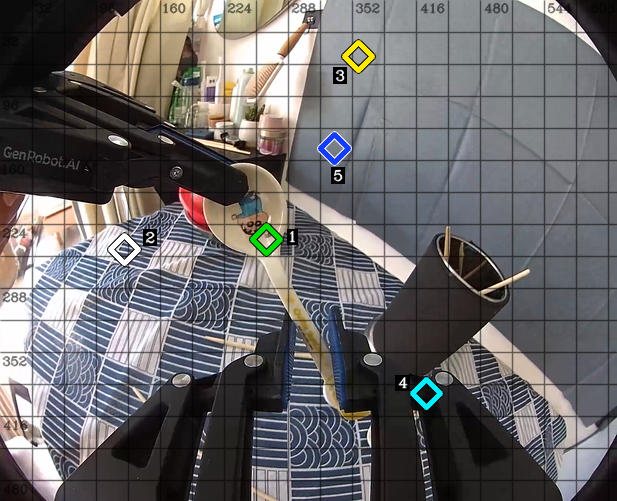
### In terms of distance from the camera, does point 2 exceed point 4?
yes

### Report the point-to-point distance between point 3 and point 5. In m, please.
0.217 metres

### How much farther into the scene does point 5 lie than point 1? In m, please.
0.361 metres

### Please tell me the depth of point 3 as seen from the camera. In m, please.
0.341 metres

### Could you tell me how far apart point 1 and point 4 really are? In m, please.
0.096 metres

